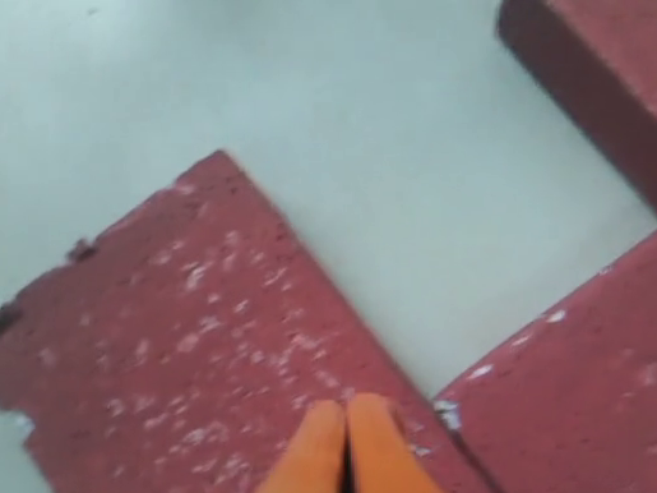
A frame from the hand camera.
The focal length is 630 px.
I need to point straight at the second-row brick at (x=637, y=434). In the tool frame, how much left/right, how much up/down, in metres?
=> Right: 0.09m / down: 0.04m
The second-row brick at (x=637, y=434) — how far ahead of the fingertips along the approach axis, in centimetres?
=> 6cm
